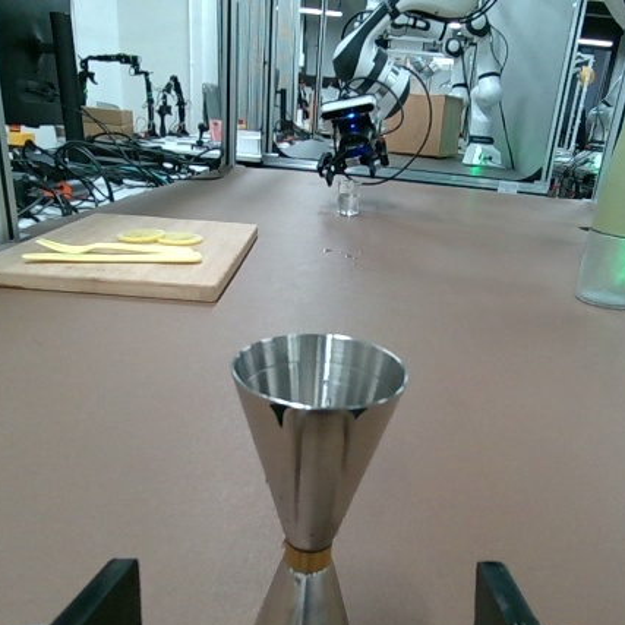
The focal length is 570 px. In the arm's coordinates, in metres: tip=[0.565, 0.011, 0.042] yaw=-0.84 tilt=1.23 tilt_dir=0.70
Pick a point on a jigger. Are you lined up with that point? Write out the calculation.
Jigger: pixel (315, 499)
Going straight down, the gripper lands at: (310, 571)
Gap right in the image ≈ 0.001 m
Gap up in the image ≈ 0.001 m
Image right, in the arm's axes = (cos(yaw), sin(yaw)) = (cos(-0.84), sin(-0.84)) = (0.667, -0.745)
Image up, in the arm's axes = (-sin(yaw), cos(yaw)) = (0.745, 0.667)
Move = gap right · image right + gap up · image up = 0.001 · (0.667, -0.745) + 0.001 · (0.745, 0.667) = (0.001, 0.000) m
New position = tip + move = (0.565, 0.011) + (0.001, 0.000) = (0.566, 0.011) m
Length of the move = √(0.001² + 0.000²) = 0.001 m
Lined up (within 0.02 m)? 0.001 < 0.02, so yes
